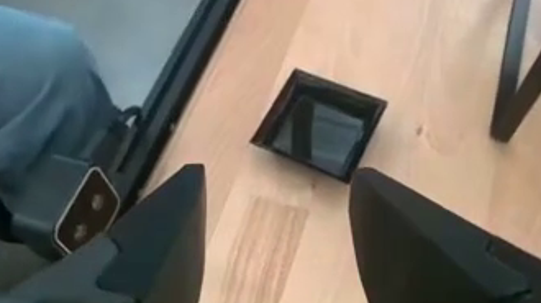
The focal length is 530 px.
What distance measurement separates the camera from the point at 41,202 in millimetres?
247

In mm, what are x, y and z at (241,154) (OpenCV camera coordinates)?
(-18, 2, 324)

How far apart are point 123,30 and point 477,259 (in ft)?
4.459

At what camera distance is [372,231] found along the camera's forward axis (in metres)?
0.097

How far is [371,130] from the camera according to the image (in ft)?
1.042

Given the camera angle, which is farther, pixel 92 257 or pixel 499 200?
pixel 499 200

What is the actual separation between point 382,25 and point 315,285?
191 mm

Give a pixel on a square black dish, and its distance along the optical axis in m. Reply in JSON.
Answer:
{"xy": [318, 125], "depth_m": 0.323}

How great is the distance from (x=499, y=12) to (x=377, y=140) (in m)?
0.142

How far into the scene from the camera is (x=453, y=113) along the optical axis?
0.337 m

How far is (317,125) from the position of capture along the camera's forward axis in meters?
0.323

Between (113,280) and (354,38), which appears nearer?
(113,280)

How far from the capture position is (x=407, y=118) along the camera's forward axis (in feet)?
1.100

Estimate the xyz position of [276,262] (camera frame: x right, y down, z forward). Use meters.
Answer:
(0.002, 0.059, 0.290)

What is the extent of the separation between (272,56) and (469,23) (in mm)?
139

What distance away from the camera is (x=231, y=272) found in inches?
11.30

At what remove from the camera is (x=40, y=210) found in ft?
0.803
